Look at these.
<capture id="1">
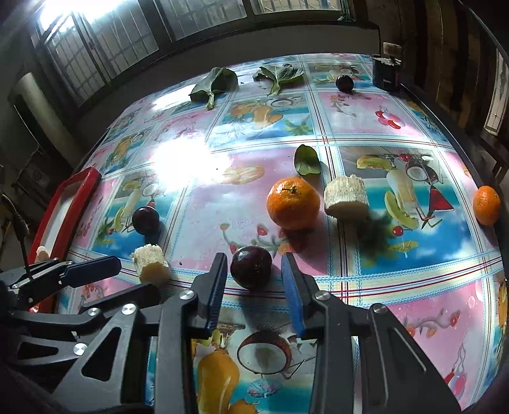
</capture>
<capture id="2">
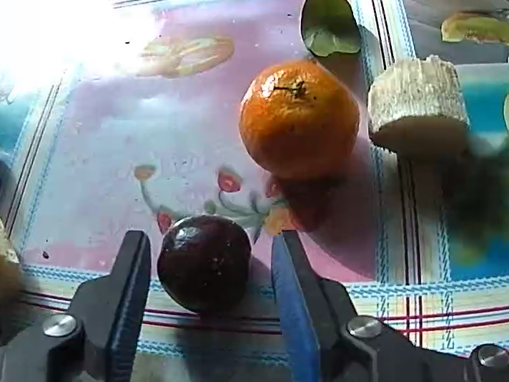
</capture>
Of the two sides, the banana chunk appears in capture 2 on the right.
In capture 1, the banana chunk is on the right.
